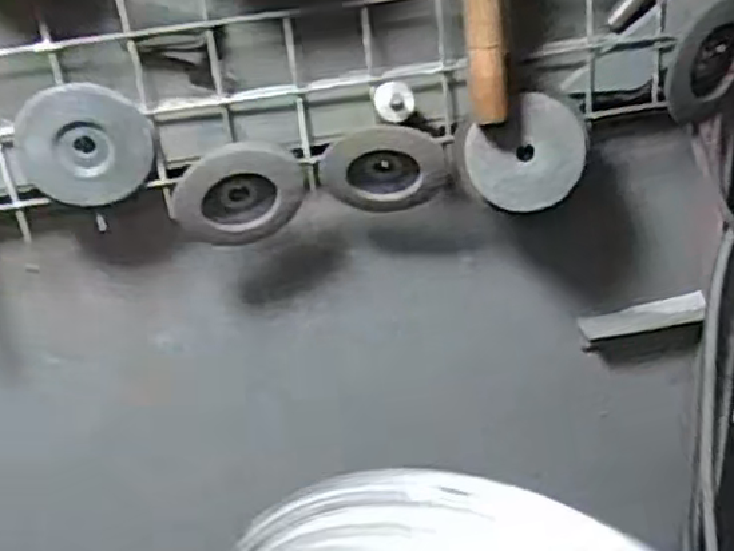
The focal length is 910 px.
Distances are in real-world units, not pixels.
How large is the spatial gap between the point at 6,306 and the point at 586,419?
536 mm

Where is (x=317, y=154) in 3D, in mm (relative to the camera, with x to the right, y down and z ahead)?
(-37, -89, 676)

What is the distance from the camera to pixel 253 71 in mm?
662

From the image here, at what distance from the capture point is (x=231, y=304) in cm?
79.3

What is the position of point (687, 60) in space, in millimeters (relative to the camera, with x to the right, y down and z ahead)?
(230, -154, 649)

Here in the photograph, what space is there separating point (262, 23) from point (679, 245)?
410mm

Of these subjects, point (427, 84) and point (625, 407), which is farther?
point (625, 407)

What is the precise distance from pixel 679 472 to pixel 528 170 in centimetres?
38.4

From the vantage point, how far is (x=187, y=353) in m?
0.808

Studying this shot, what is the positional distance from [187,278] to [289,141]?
173 mm

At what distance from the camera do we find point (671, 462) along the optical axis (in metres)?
0.881

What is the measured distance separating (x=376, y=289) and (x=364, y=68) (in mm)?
217

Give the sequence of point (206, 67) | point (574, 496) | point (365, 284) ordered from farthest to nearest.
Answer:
1. point (574, 496)
2. point (365, 284)
3. point (206, 67)

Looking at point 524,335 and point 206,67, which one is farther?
point 524,335

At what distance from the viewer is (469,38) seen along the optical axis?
2.025 ft

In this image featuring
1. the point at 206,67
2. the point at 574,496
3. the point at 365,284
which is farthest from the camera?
the point at 574,496

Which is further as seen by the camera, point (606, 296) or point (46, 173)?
point (606, 296)

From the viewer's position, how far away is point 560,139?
0.673 meters

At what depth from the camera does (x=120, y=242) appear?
2.470 ft

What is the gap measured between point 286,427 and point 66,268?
0.247m

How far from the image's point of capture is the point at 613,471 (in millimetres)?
889

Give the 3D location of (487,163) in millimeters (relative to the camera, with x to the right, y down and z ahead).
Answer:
(89, -83, 676)

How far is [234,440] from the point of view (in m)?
0.845
